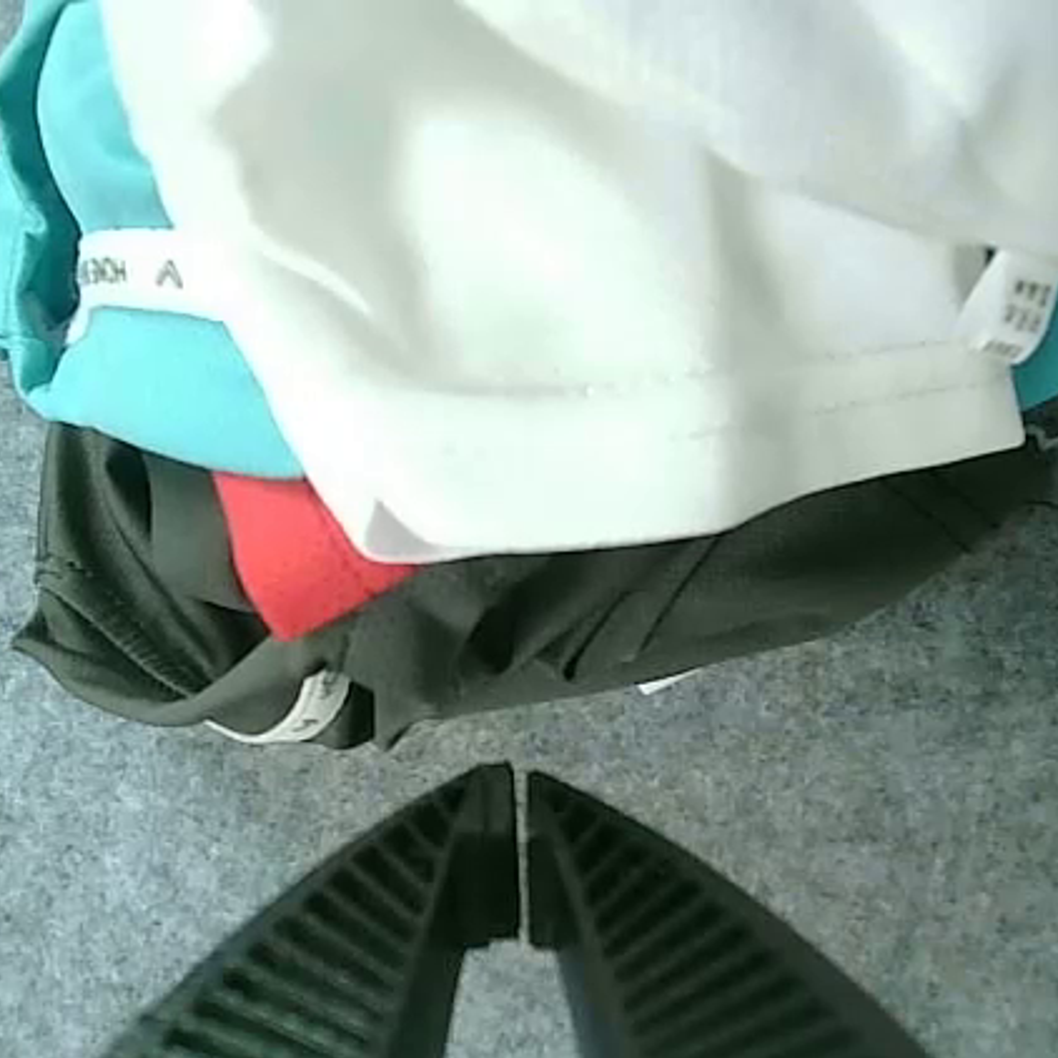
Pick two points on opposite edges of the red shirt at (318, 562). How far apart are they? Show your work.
True size: about 1.8 cm
Edges: (270, 482), (349, 613)
Apparent size = sqrt((349 - 270)^2 + (613 - 482)^2) = 153 px
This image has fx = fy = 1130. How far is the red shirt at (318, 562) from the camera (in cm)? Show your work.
Depth = focal length * true size / apparent size = 1130 * 1.8 / 153 = 13.3 cm
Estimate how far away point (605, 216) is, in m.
0.116
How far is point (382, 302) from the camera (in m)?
0.113
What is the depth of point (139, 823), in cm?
26.1
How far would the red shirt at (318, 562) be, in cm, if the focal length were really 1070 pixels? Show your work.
Depth = focal length * true size / apparent size = 1070 * 1.8 / 153 = 12.6 cm
